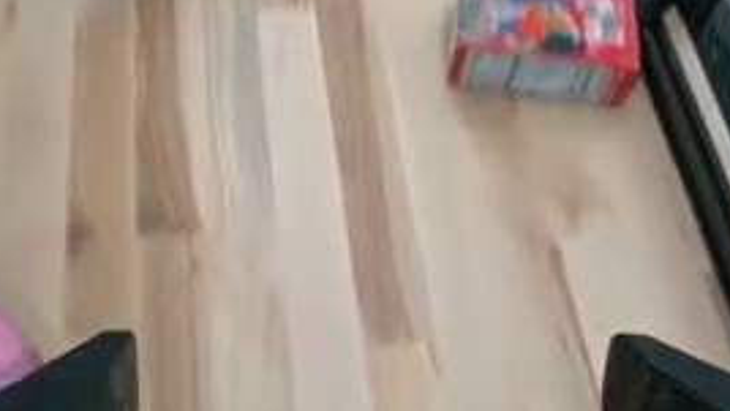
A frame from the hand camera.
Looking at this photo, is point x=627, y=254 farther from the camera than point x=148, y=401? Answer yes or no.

yes

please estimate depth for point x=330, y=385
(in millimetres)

~510 millimetres

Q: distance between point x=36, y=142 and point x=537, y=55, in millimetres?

~340 millimetres

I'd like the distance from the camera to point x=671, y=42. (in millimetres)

~652 millimetres

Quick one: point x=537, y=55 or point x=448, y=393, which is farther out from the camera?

point x=537, y=55

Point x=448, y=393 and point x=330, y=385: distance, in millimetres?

~68 millimetres

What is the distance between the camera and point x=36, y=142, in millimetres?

~575 millimetres

